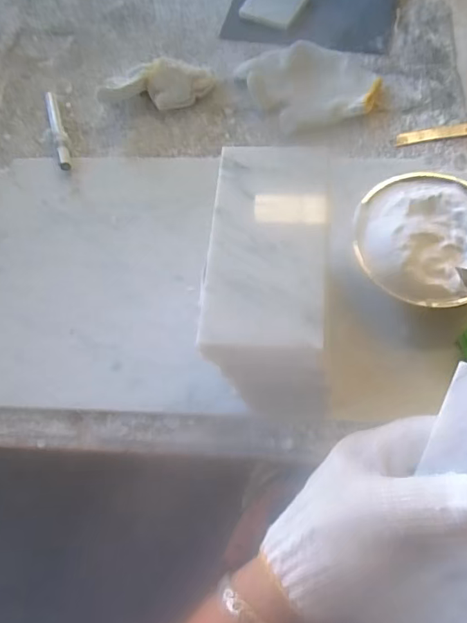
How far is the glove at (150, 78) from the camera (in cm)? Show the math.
Edges: (108, 78), (206, 95)
Physical size ≈ 12.1 cm
Size in pixels = √((206 − 108)² + (95 − 78)²) = 99 px
Focal length ≈ 490 px
Depth = focal length × physical size / size in pixels = 490 × 12.1 / 99 = 59.9 cm
